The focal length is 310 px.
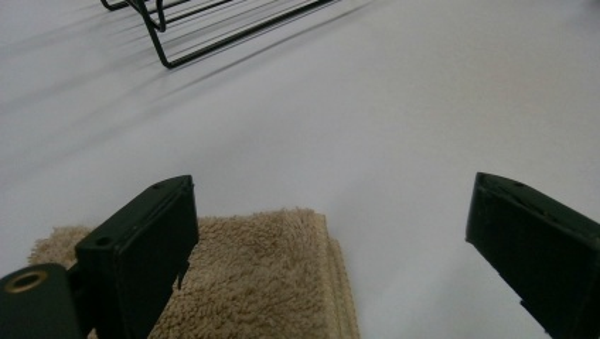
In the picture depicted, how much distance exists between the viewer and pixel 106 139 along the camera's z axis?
18.6 centimetres

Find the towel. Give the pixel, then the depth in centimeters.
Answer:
(262, 276), 14.2 centimeters

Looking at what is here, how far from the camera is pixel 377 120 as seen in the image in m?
0.205

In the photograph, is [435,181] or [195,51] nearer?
[435,181]

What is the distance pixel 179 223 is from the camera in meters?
0.081

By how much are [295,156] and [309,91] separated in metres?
0.060

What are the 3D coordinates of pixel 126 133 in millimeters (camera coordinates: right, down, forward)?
(-108, -23, 189)

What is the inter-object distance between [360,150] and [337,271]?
78mm

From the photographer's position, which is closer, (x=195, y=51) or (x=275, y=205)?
(x=275, y=205)

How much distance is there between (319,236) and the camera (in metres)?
0.154

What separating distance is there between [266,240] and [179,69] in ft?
0.496

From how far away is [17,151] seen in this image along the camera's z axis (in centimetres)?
17.7

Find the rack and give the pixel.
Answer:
(234,41)

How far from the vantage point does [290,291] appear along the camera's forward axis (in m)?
0.139

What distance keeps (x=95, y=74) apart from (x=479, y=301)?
27.6 centimetres

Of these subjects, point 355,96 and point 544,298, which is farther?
point 355,96

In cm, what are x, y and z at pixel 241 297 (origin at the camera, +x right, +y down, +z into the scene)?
(-2.6, 5.7, 13.7)

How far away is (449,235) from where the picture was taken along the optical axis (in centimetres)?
15.9

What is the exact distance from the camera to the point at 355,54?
0.248 metres
